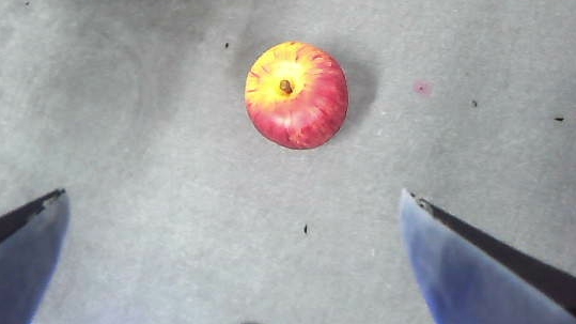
To line the gripper up with the apple, it needs to move 34 millimetres to the right.
In the gripper's forward direction, the gap from the tips to the apple measures 180 millimetres.
